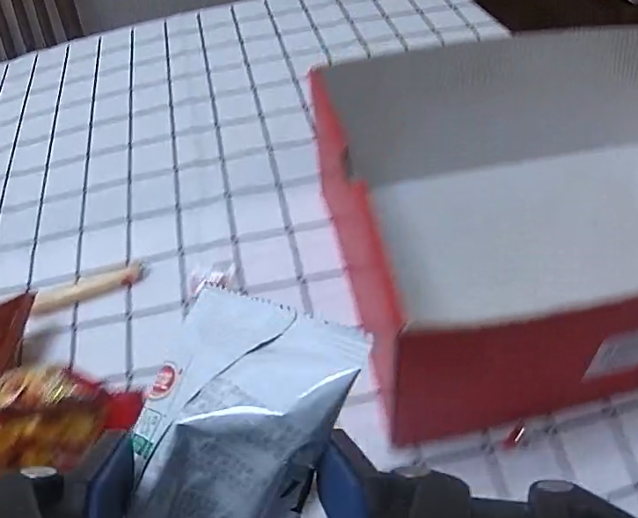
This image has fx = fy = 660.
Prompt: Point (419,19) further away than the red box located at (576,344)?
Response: Yes.

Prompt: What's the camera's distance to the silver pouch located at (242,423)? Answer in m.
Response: In this image, the depth of the silver pouch located at (242,423) is roughly 0.124 m.

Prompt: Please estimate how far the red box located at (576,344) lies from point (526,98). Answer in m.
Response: The actual distance between the red box located at (576,344) and point (526,98) is close to 0.212 m.

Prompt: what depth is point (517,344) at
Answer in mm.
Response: The camera sees point (517,344) at a depth of 263 mm.

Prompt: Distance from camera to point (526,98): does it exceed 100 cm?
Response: No.

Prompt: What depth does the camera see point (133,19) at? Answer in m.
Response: In this image, the depth of point (133,19) is roughly 1.276 m.

